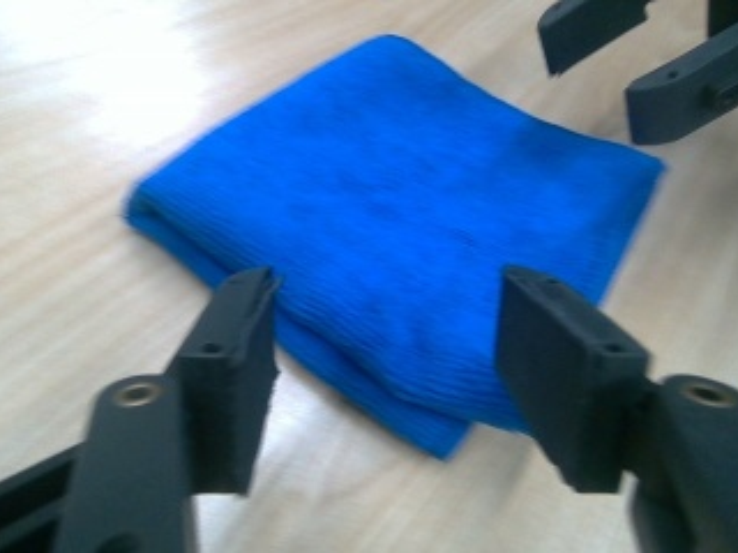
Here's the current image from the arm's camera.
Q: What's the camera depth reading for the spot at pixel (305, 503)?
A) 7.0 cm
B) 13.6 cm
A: B
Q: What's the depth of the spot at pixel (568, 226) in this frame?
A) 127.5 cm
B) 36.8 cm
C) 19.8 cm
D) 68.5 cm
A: C
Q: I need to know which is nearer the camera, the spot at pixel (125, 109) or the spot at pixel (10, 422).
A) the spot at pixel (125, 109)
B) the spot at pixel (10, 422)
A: B
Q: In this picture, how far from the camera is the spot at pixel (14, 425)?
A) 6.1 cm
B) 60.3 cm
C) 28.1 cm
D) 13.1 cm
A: D
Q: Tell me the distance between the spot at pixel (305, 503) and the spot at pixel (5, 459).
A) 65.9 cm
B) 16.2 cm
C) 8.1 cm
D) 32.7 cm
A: C
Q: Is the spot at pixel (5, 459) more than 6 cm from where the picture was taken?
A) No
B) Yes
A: B
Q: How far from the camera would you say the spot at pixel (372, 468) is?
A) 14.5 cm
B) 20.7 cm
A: A
